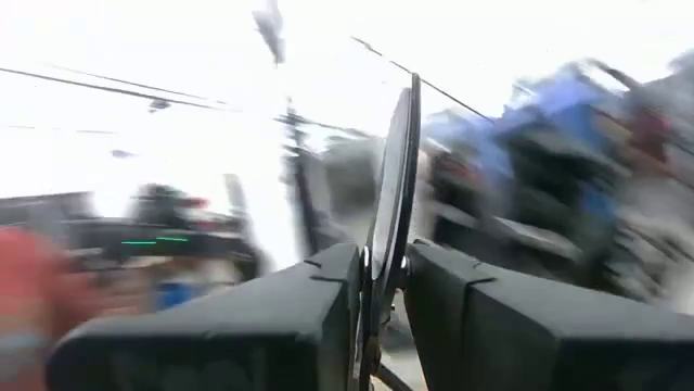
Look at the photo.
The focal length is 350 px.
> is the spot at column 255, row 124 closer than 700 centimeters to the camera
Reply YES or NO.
YES
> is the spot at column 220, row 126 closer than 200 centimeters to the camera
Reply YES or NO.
NO
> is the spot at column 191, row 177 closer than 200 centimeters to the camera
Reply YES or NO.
NO
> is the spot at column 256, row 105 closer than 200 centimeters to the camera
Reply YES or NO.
NO
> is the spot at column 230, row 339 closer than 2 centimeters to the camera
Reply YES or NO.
NO
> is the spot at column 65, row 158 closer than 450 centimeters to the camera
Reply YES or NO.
YES
